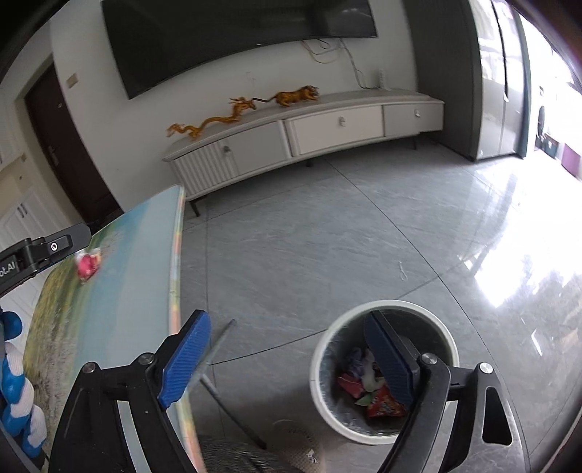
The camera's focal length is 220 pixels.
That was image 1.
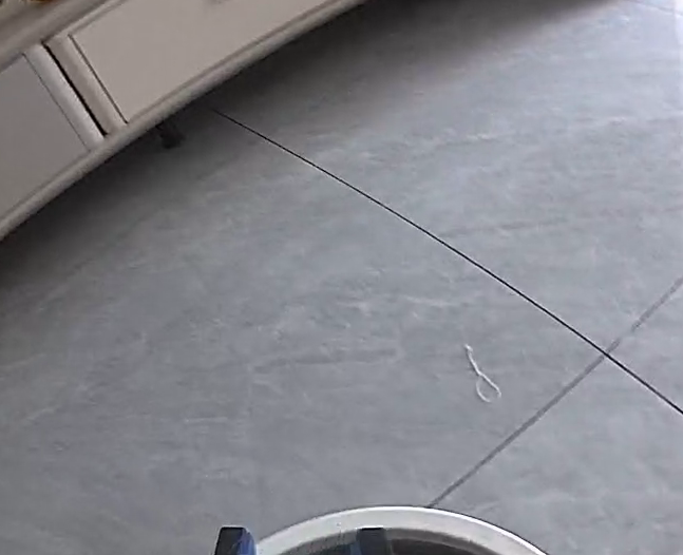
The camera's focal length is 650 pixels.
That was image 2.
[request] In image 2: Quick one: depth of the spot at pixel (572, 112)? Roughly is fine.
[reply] 975 mm.
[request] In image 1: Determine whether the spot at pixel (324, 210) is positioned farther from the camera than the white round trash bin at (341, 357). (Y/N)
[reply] Y.
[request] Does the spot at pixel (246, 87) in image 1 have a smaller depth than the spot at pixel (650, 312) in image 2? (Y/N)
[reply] N.
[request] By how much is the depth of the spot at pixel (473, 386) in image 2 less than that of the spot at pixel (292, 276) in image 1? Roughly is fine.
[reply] 117 mm.
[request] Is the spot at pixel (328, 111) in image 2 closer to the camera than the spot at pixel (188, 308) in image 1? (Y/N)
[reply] N.
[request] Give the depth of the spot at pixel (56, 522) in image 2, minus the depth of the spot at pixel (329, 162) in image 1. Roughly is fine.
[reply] -618 mm.
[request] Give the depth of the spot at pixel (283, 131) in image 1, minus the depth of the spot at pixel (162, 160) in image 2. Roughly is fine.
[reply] -275 mm.
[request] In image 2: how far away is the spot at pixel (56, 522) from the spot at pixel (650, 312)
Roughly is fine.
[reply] 744 mm.
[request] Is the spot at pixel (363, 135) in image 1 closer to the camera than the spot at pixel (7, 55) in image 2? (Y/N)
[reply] N.
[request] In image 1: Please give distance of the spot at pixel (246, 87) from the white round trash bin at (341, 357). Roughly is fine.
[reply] 1349 mm.
